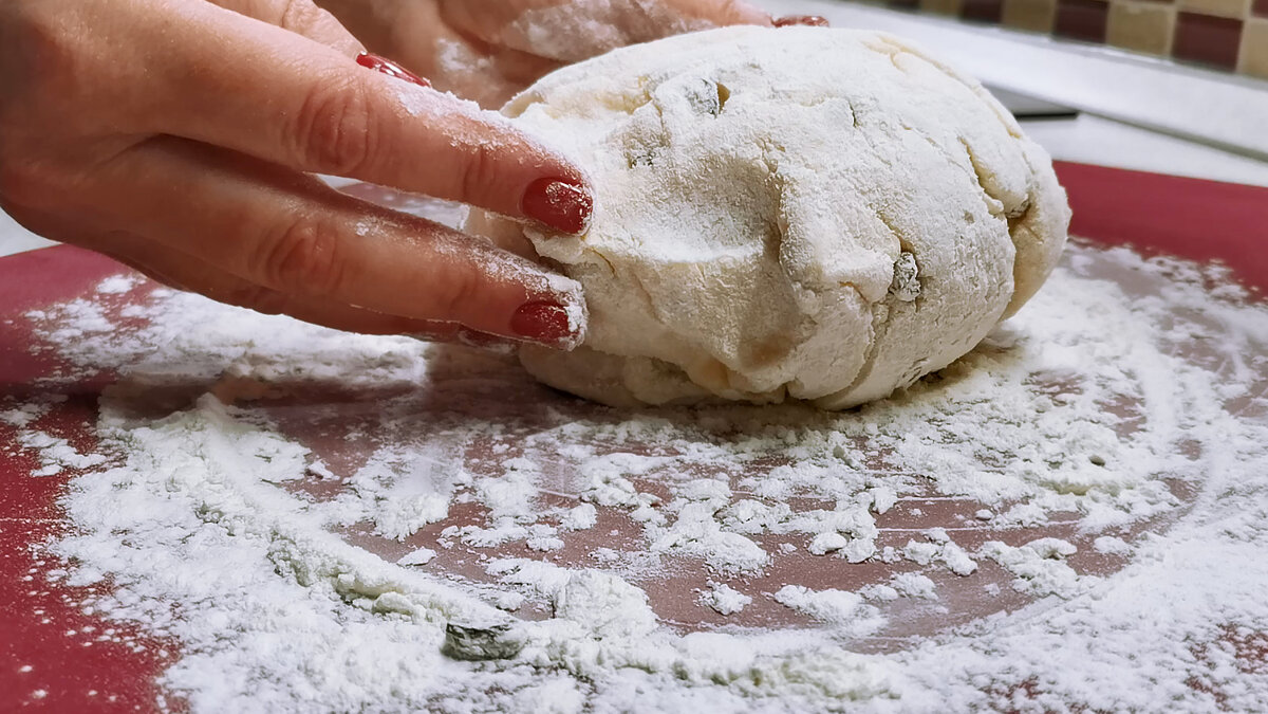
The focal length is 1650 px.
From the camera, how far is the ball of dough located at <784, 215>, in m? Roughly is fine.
approximately 0.28 meters
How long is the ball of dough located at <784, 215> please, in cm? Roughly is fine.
approximately 10 centimeters
